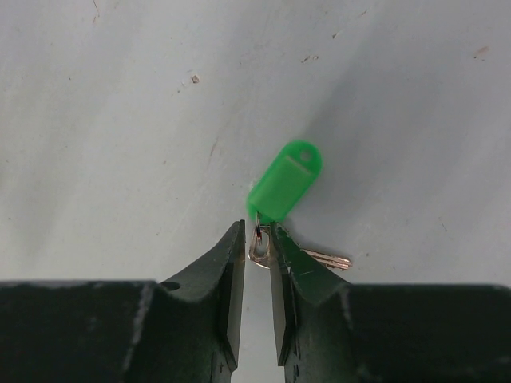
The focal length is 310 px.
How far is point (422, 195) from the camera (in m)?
0.15
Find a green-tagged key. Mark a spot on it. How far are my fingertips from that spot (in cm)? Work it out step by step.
Where the fingertips would meet: at (256, 228), depth ≈ 14.9 cm
Green-tagged key: at (295, 169), depth ≈ 15.5 cm
Ahead = object depth - fingertip depth = 15.5 - 14.9 = 0.6 cm
Right of the fingertips ≈ 1.9 cm
Down from the fingertips ≈ -2.9 cm
Distance = √(ahead² + right² + down²) = √(0.6² + 1.9² + (-2.9)²) = 3.5 cm
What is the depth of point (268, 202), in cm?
16.0
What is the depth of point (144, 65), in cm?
16.4
